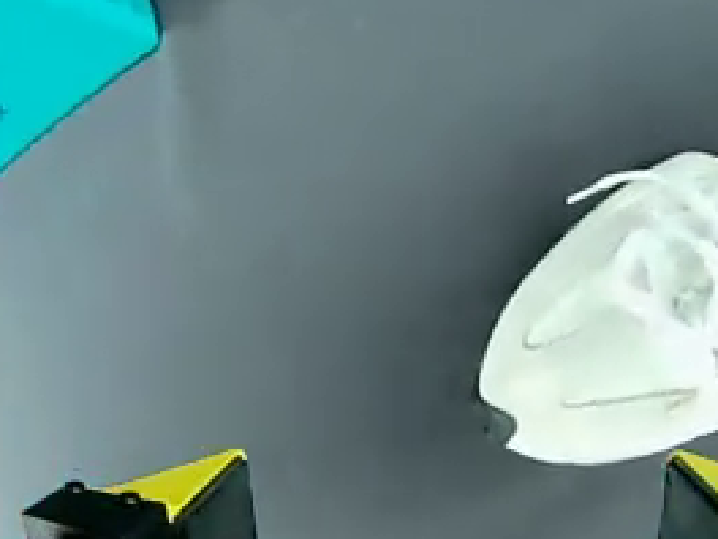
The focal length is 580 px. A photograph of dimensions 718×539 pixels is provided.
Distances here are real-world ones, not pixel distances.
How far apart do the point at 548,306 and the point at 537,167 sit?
0.072 meters

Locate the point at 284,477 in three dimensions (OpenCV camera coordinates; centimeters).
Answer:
(-4.4, 11.3, 30.0)

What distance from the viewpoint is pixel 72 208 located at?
0.314 meters

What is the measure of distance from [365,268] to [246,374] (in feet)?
0.288

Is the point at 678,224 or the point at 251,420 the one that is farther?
the point at 251,420

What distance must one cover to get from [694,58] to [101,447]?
40.2cm

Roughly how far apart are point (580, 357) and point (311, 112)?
16.6cm

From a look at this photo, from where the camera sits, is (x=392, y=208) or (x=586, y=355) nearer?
(x=586, y=355)

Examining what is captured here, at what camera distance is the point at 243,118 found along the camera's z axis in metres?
0.277

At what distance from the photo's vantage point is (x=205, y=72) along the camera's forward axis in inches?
11.01

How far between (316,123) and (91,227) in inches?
5.96

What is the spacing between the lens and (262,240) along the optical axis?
0.283 m

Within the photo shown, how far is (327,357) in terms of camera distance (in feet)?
0.928

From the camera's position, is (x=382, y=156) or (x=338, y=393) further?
(x=338, y=393)

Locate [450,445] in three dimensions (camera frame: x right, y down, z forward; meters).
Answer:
(0.043, 0.087, 0.273)

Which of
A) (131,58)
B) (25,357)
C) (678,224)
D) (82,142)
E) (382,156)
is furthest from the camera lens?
(25,357)

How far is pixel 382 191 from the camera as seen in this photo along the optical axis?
264mm

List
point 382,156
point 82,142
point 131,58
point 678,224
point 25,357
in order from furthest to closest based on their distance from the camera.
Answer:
1. point 25,357
2. point 82,142
3. point 131,58
4. point 382,156
5. point 678,224

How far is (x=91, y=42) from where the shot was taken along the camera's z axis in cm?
25.0

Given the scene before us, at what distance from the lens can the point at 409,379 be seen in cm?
27.4

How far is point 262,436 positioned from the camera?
30.0 centimetres

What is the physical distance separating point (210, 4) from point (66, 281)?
18.3 cm

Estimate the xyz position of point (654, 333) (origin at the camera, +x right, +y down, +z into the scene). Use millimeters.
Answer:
(99, 23, 176)
